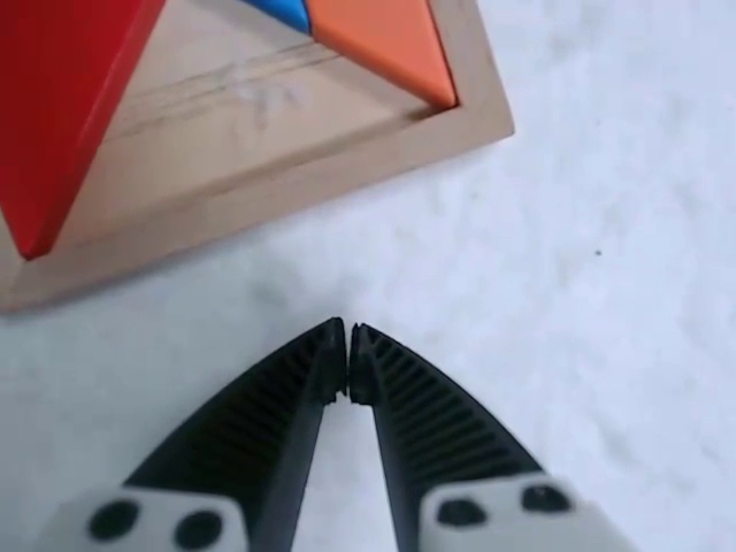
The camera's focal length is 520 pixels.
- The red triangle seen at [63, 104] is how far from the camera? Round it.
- 0.13 metres
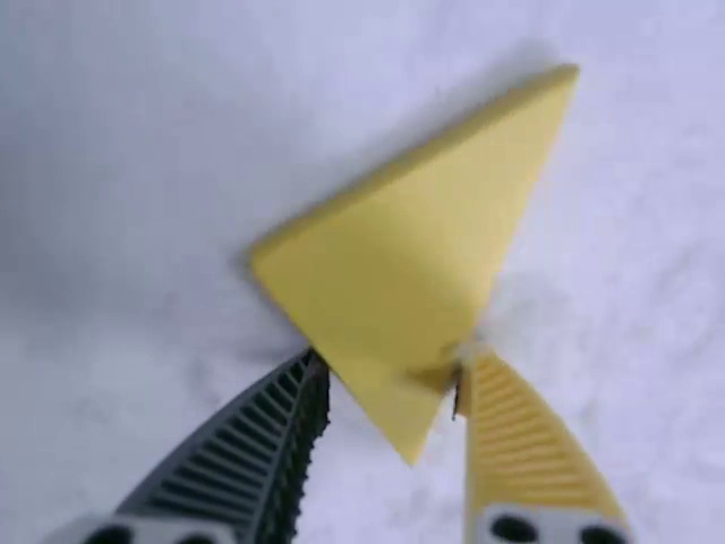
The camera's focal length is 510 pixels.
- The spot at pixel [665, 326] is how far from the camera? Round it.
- 0.13 metres
